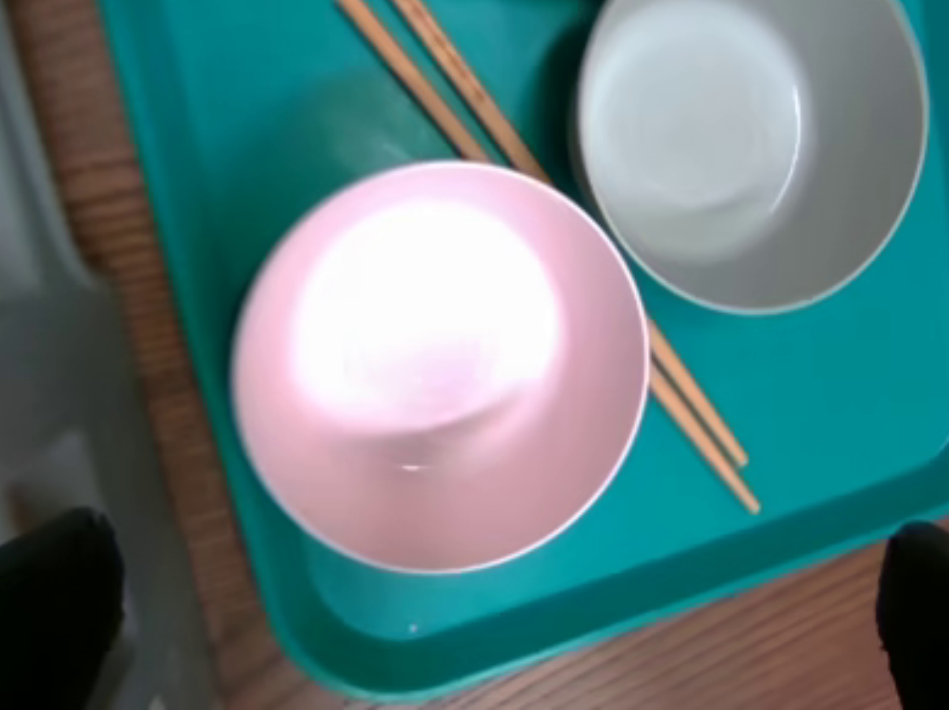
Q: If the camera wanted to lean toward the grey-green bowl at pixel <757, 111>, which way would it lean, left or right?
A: right
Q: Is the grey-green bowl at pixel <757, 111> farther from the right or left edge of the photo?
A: left
